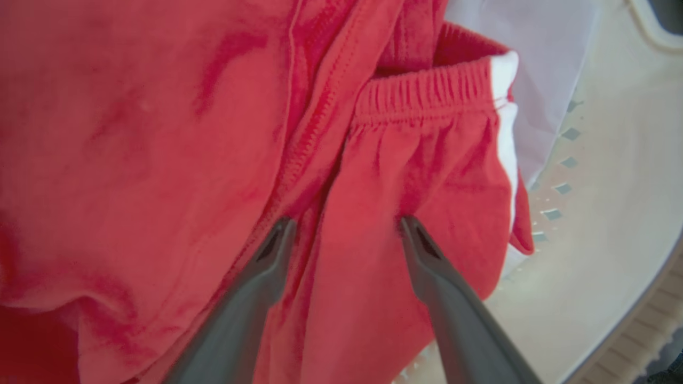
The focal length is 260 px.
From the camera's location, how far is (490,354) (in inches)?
2.18

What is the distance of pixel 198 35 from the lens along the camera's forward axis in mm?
85

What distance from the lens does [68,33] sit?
0.07 metres

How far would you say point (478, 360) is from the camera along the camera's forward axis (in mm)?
56
